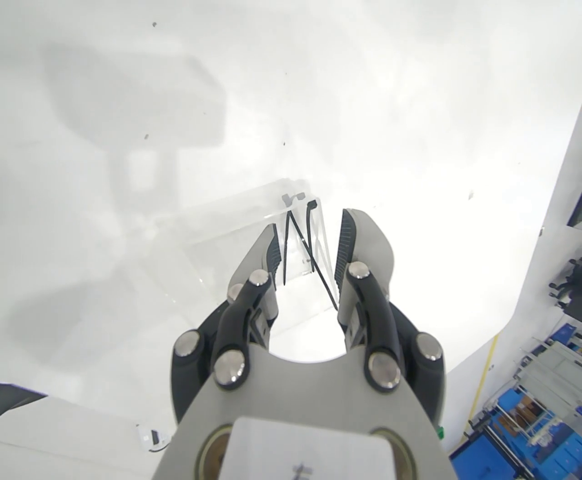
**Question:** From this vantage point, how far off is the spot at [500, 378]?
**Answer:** 3512 millimeters

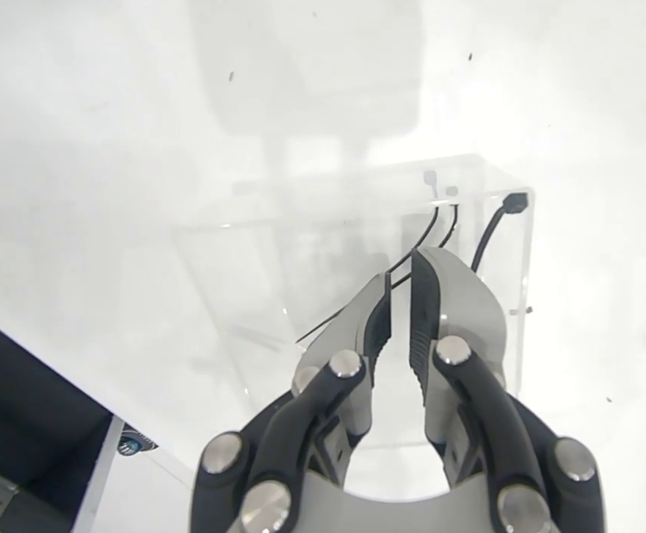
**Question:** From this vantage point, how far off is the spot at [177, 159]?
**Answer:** 133 millimeters

